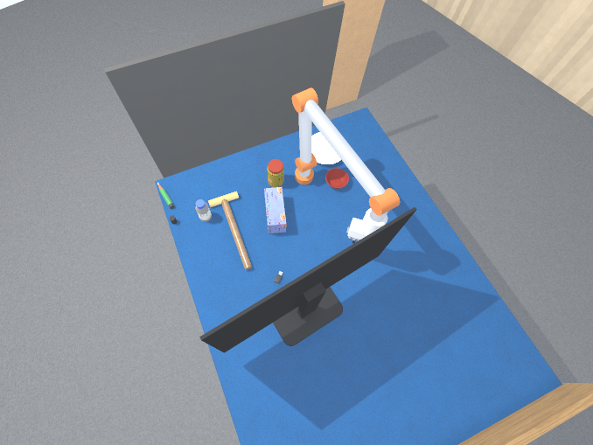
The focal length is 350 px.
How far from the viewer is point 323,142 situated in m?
1.43

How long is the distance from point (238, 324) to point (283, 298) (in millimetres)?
118

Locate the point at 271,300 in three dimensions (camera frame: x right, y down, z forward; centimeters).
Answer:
(-5.3, 16.4, 75.3)

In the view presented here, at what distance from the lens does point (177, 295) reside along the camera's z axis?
204.2cm

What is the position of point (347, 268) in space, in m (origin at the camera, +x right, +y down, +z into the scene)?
(0.141, 0.128, 0.994)

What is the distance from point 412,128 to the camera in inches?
103.45

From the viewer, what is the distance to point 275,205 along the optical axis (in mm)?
1226

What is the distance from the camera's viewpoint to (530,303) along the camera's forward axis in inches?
84.31

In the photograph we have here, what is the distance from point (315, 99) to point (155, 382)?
1.67 metres

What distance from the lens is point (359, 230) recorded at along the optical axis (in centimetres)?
107.5

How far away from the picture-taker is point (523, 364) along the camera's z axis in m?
1.13

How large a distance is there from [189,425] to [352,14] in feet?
7.78

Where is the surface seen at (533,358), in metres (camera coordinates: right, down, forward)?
(0.728, 0.415, 1.143)

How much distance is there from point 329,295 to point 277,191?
0.40 metres

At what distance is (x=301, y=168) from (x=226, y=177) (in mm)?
304

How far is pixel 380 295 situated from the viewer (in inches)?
46.99

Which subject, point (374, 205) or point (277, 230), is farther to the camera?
point (277, 230)

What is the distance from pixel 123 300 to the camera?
2.01 m

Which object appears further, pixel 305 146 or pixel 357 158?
pixel 305 146

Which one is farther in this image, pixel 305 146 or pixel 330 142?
pixel 305 146

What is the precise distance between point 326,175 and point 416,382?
74.1cm
